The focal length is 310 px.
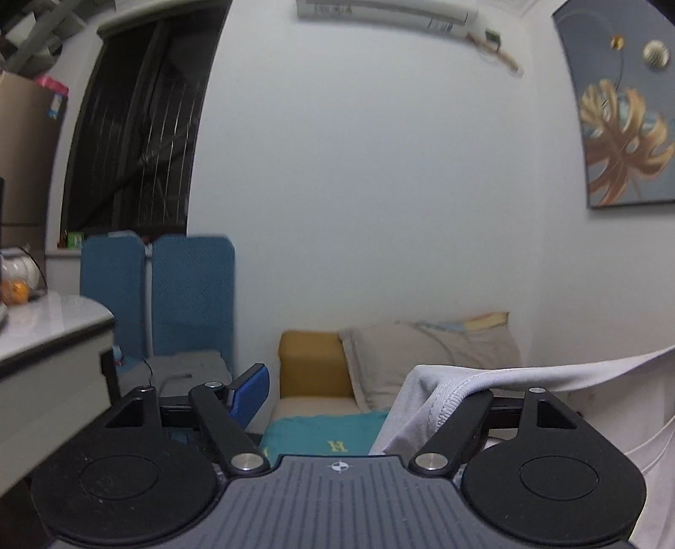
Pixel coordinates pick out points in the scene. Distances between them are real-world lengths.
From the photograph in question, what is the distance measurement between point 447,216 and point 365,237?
0.34 meters

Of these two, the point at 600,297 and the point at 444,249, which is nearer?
the point at 600,297

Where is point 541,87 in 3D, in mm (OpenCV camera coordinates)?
(982, -1005, 1047)

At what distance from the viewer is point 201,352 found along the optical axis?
44.36 inches

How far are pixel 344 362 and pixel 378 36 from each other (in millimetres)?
1403

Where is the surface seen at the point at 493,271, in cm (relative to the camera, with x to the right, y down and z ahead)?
(64.0, -9.4, 120.5)

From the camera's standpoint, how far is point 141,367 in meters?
0.95

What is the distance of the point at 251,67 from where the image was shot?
3.470 ft

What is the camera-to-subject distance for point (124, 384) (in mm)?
799

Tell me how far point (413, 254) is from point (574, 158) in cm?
82.9

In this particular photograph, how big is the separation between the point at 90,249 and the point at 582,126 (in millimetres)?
2096

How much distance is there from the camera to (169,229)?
1163 millimetres

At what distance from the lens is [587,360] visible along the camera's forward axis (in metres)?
0.88

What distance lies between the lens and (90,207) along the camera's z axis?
3.845ft

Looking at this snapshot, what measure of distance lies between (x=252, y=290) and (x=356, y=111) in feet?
2.71

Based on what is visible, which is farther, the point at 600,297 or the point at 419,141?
the point at 419,141

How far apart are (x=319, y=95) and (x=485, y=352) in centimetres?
118.6

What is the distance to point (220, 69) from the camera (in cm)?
104.9

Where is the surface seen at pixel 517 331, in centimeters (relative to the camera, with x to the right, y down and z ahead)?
(79.4, 16.9, 124.2)

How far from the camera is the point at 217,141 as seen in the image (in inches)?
43.34
